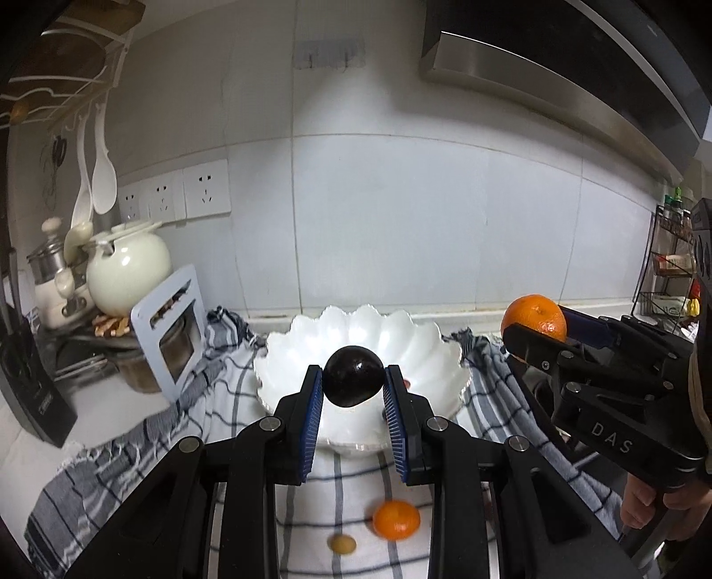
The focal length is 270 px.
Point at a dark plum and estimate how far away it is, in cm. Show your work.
Location: (353, 377)
Edge pixels: (338, 349), (364, 401)
Size in pixels = √((364 − 338)² + (401 − 349)²) = 58 px
Real size ≈ 2.6 cm
Depth = focal length × real size ÷ size in pixels = 270 × 2.6 ÷ 58 = 12.1 cm
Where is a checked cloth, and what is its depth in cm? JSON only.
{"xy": [214, 401], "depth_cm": 33.6}
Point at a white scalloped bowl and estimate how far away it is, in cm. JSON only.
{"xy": [312, 334], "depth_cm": 43.9}
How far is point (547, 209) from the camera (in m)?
0.426
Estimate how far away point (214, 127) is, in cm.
33.6
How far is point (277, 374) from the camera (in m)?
0.358
